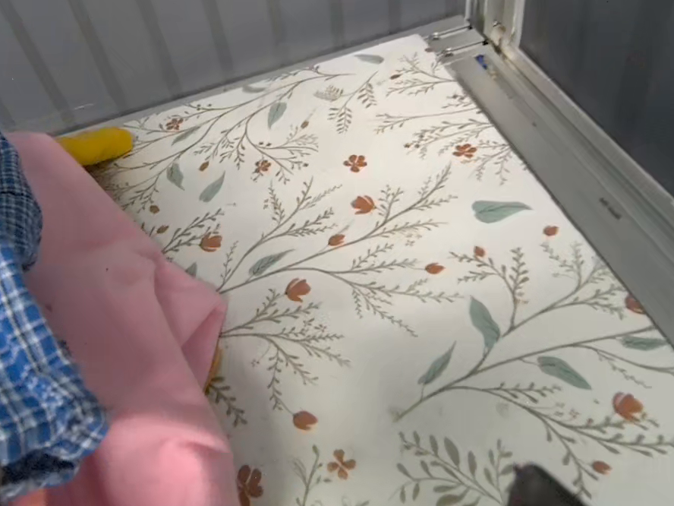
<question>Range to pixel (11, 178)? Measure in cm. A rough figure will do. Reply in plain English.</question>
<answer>The distance from the camera to pixel (11, 178) is 18 centimeters.</answer>
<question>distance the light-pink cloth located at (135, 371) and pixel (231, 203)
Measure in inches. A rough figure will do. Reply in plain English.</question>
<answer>Going straight from the light-pink cloth located at (135, 371) to pixel (231, 203) covers 7 inches.</answer>
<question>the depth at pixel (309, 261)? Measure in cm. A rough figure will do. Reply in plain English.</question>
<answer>The camera is separated from pixel (309, 261) by 32 centimeters.</answer>
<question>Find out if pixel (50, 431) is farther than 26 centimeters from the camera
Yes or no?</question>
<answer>No</answer>
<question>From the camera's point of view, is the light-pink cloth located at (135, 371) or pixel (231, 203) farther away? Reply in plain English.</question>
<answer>Checking pixel (231, 203) against the light-pink cloth located at (135, 371), the farther from the camera turns out to be pixel (231, 203).</answer>
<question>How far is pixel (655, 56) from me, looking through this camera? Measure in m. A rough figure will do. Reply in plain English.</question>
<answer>The distance between the lens and pixel (655, 56) is 0.35 meters.</answer>
